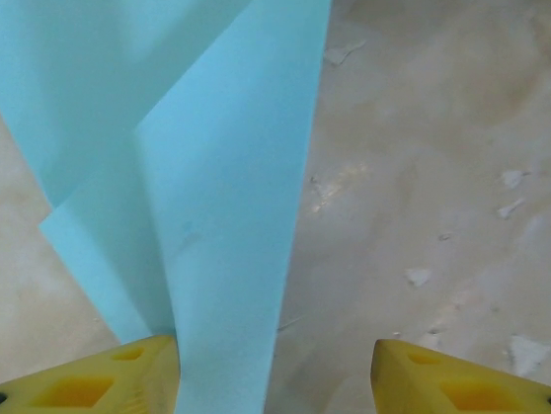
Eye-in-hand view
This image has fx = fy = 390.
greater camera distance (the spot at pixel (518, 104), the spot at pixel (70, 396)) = spot at pixel (518, 104)
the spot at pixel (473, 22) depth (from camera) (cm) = 13.9
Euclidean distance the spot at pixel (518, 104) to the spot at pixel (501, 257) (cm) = 5.4
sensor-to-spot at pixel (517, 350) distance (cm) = 12.2
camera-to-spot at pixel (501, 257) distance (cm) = 12.7
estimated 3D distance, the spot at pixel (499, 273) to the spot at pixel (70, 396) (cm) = 12.5
